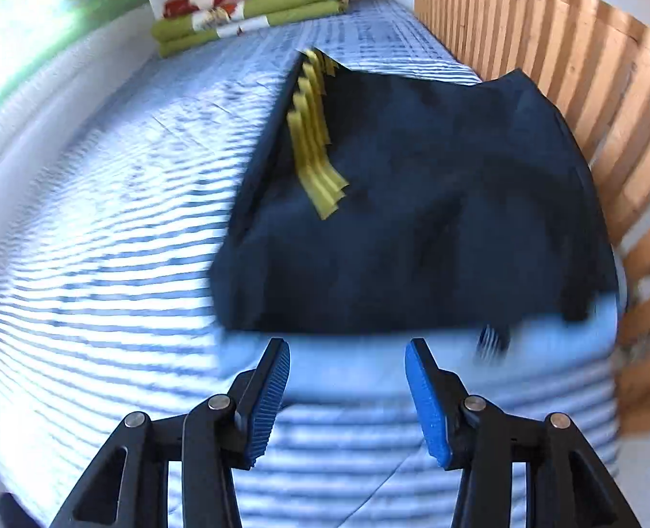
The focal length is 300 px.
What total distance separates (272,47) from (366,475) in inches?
40.19

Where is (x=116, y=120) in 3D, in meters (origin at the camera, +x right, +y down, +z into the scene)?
(-0.679, -0.460, 0.702)

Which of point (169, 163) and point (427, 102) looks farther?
point (169, 163)

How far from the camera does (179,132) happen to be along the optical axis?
49.5 cm

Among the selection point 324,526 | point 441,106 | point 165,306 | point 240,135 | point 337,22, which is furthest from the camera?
point 337,22

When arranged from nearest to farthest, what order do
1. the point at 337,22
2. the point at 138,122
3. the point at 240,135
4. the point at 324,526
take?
the point at 324,526 → the point at 240,135 → the point at 138,122 → the point at 337,22

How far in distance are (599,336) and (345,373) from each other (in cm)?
25.0

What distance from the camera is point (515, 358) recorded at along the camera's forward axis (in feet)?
0.660

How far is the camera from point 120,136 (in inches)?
23.41

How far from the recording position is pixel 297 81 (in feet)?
0.690

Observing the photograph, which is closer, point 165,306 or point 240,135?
point 165,306

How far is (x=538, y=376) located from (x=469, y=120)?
0.739ft

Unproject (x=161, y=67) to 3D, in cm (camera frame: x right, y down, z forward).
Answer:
(-78.9, -92.1, 101.8)

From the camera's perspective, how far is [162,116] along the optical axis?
580mm

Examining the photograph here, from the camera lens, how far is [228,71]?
66.3 centimetres

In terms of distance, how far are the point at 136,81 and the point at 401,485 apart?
161.7 cm

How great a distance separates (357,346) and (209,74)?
2.823 feet

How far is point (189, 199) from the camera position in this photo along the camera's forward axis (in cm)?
37.0

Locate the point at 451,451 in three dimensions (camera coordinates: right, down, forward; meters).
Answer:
(0.030, 0.046, 0.058)

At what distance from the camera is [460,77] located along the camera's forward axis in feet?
1.554

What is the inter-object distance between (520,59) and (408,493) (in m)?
0.599

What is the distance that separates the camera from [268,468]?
7.54 inches

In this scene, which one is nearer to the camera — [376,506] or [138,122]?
[376,506]
